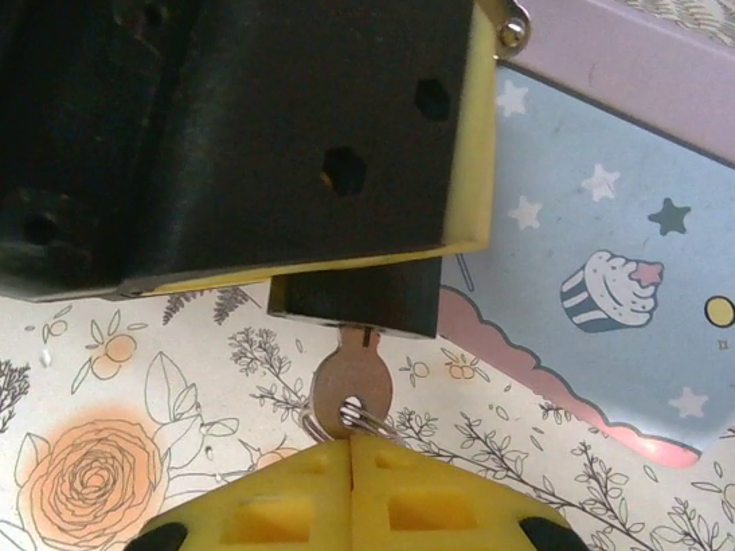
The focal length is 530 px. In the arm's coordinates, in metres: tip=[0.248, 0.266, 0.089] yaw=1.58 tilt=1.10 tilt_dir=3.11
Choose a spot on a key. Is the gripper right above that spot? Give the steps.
Key: pixel (347, 379)
Spot straight below the gripper: (333, 543)
Error right in the image ≈ -0.001 m
Error up in the image ≈ 0.013 m
Image right, in the arm's axes = (cos(yaw), sin(yaw)) = (cos(1.58), sin(1.58)) = (-0.009, 1.000)
Image up, in the arm's axes = (-sin(yaw), cos(yaw)) = (-1.000, -0.009)
Move = error right · image right + error up · image up = -0.001 · (-0.009, 1.000) + 0.013 · (-1.000, -0.009) = (-0.013, -0.001) m
New position = tip + move = (0.248, 0.266) + (-0.013, -0.001) = (0.235, 0.265) m
Length of the move = √((-0.013)² + (-0.001)²) = 0.013 m
Lined up (within 0.02 m)? 0.013 < 0.02, so yes
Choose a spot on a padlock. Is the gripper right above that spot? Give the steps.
Padlock: pixel (360, 305)
Spot straight below the gripper: (333, 543)
Error right in the image ≈ 0.000 m
Error up in the image ≈ 0.019 m
Image right, in the arm's axes = (cos(yaw), sin(yaw)) = (cos(1.58), sin(1.58)) = (-0.009, 1.000)
Image up, in the arm's axes = (-sin(yaw), cos(yaw)) = (-1.000, -0.009)
Move = error right · image right + error up · image up = 0.000 · (-0.009, 1.000) + 0.019 · (-1.000, -0.009) = (-0.019, 0.000) m
New position = tip + move = (0.248, 0.266) + (-0.019, 0.000) = (0.229, 0.266) m
Length of the move = √((-0.019)² + 0.000²) = 0.019 m
Lined up (within 0.02 m)? 0.019 < 0.02, so yes
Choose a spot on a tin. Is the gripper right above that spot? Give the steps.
Tin: pixel (609, 198)
Spot straight below the gripper: (333, 543)
Error right in the image ≈ 0.049 m
Error up in the image ≈ 0.043 m
Image right, in the arm's axes = (cos(yaw), sin(yaw)) = (cos(1.58), sin(1.58)) = (-0.009, 1.000)
Image up, in the arm's axes = (-sin(yaw), cos(yaw)) = (-1.000, -0.009)
Move = error right · image right + error up · image up = 0.049 · (-0.009, 1.000) + 0.043 · (-1.000, -0.009) = (-0.043, 0.049) m
New position = tip + move = (0.248, 0.266) + (-0.043, 0.049) = (0.205, 0.315) m
Length of the move = √((-0.043)² + 0.049²) = 0.065 m
Lined up (within 0.02 m)? 0.065 ≥ 0.02, so no
